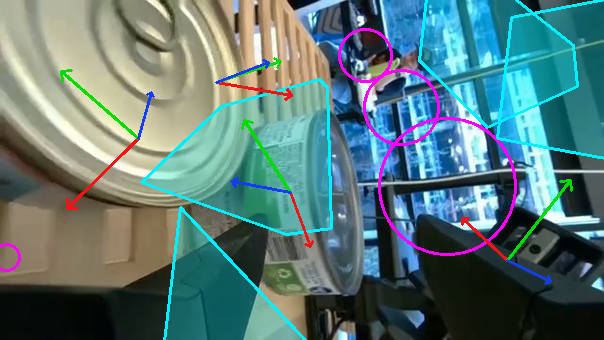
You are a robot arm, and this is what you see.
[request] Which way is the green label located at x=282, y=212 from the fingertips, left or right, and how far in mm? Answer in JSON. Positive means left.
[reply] {"left_mm": 18}
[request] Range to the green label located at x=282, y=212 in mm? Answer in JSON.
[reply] {"answer_mm": 116}
